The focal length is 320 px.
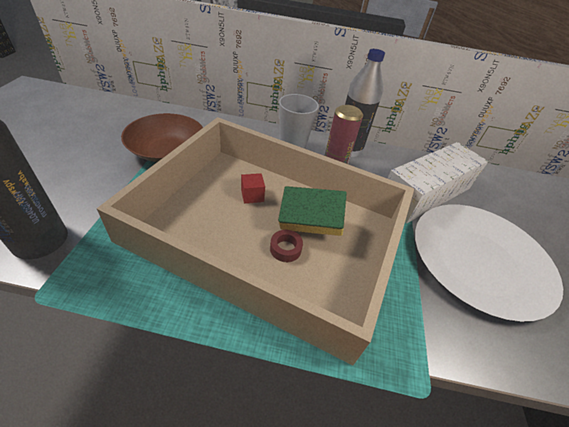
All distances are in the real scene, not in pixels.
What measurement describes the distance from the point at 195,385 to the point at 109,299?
2.761ft

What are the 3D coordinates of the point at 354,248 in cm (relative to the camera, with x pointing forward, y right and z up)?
(54.3, 11.8, -5.8)

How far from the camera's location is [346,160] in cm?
65.6

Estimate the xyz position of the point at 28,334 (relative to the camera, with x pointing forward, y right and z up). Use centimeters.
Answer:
(118.3, -94.1, -44.4)

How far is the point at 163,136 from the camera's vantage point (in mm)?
701

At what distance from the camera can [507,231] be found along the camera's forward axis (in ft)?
1.942

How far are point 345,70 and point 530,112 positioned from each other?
1.547 ft

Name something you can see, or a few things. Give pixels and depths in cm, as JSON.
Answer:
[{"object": "cup", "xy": [296, 122], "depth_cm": 63.5}, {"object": "bottle", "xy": [366, 96], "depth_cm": 62.7}, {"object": "bowl", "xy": [158, 134], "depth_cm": 69.8}]

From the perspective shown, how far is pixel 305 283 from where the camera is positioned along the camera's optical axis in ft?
1.592

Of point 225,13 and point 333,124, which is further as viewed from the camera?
point 225,13

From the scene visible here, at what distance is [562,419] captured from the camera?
1022mm

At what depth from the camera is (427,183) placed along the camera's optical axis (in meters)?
0.569

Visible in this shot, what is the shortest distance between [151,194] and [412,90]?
2.210 feet

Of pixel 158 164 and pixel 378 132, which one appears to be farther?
pixel 378 132

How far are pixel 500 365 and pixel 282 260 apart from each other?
32.9 cm

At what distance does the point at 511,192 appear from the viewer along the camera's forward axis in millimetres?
701

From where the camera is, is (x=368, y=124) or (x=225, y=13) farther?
(x=225, y=13)

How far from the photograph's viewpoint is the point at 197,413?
1067 millimetres
